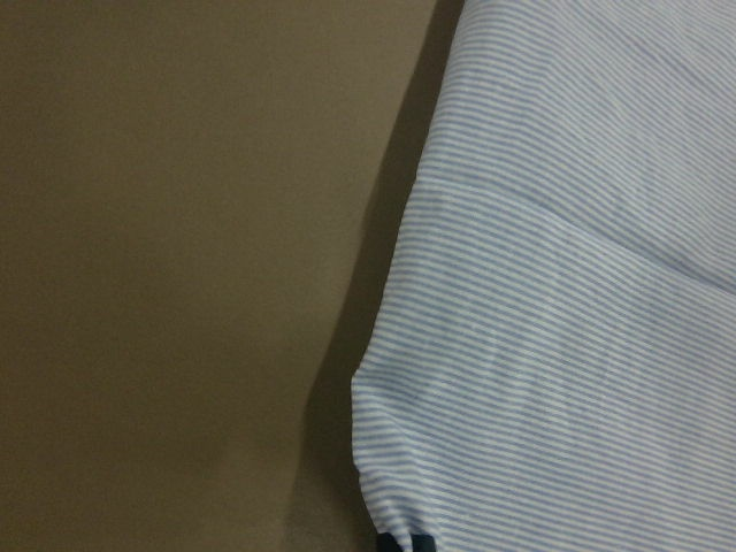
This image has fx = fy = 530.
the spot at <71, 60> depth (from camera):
15.2 cm
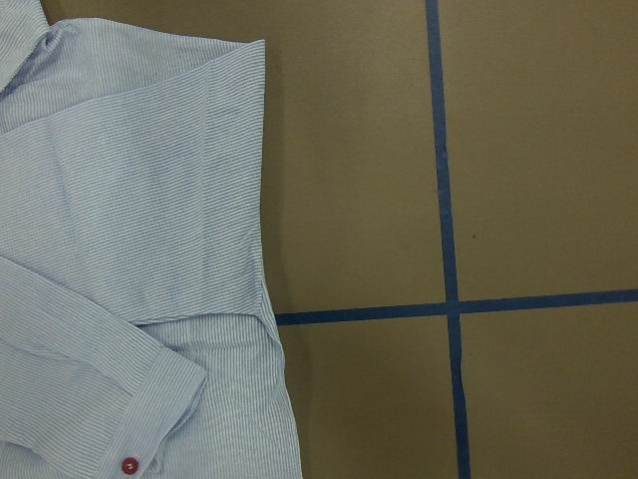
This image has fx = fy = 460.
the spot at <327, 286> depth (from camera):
37.9 cm
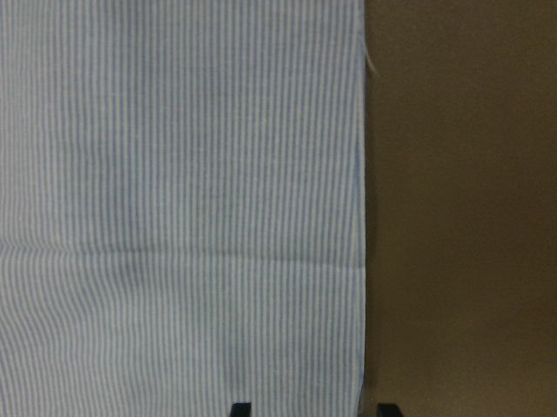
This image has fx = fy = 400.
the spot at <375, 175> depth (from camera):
14.9 cm
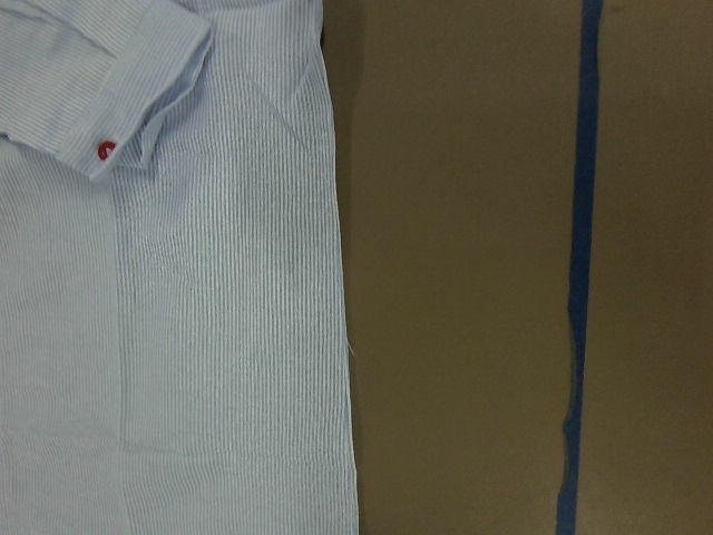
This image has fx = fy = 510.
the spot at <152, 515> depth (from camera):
34.2 cm
